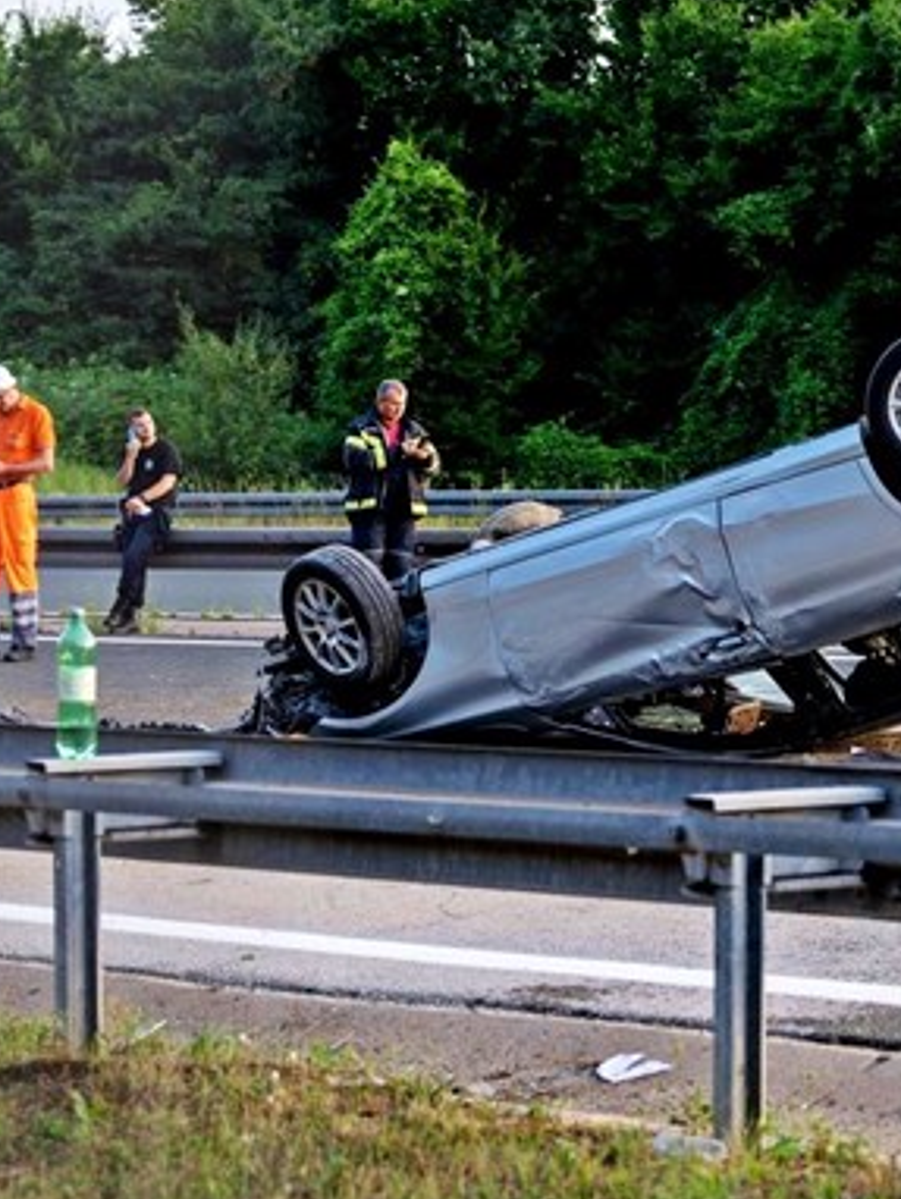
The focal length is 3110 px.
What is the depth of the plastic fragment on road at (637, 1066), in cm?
674.2
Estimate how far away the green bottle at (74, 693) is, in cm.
802.3
